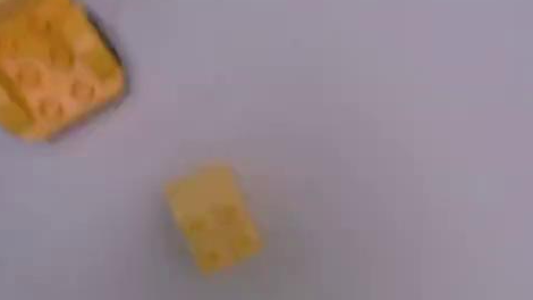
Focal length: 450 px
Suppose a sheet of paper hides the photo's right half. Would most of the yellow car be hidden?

no

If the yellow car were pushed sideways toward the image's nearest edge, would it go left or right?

left

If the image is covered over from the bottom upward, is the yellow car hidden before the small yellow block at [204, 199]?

no

